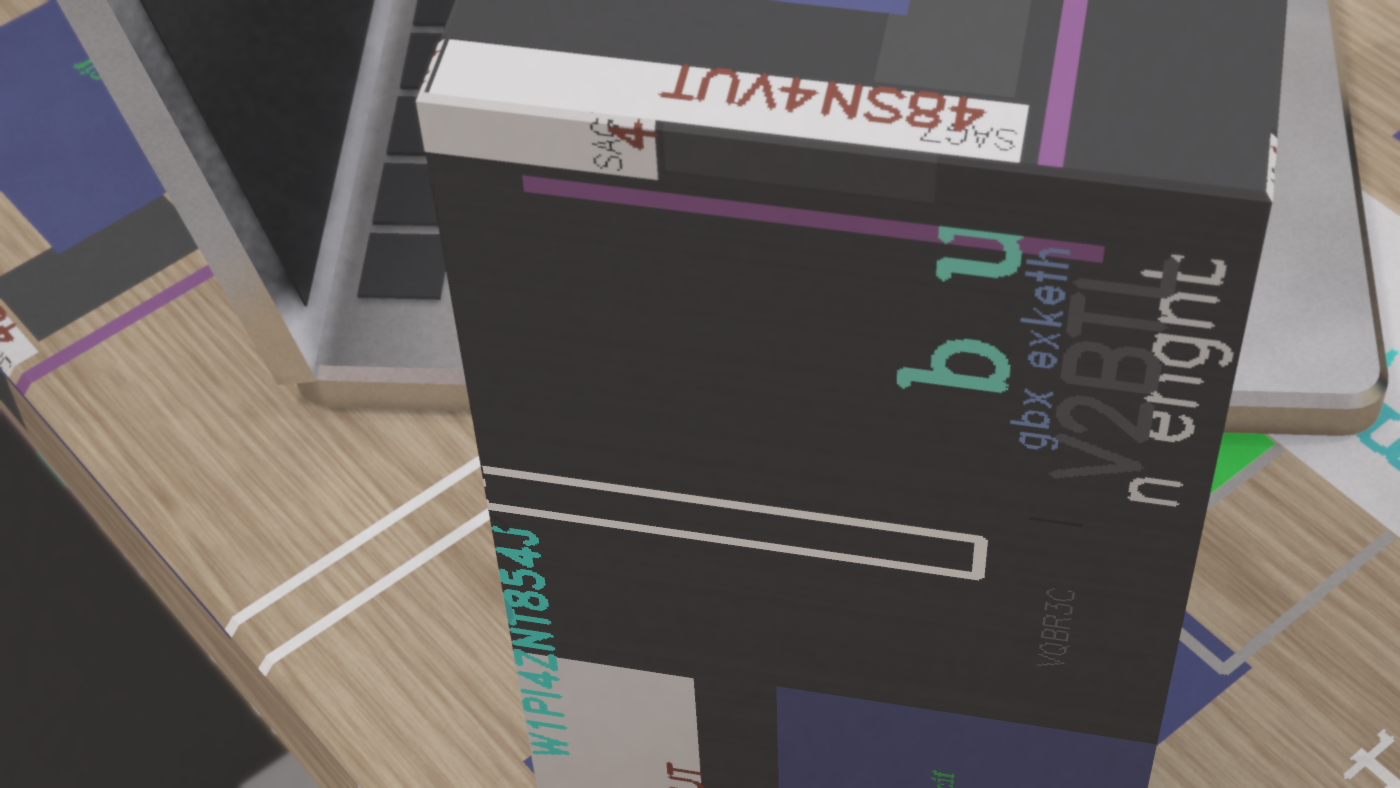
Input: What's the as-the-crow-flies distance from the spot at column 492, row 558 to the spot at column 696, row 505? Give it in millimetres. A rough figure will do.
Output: about 115 mm
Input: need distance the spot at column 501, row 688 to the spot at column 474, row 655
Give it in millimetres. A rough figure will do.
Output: about 9 mm
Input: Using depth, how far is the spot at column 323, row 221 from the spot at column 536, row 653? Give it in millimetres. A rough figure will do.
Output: about 128 mm
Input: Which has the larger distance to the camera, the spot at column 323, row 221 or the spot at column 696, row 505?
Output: the spot at column 323, row 221
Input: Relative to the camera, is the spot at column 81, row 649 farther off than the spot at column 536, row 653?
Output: yes
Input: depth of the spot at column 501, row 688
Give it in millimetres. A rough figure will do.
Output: about 421 mm
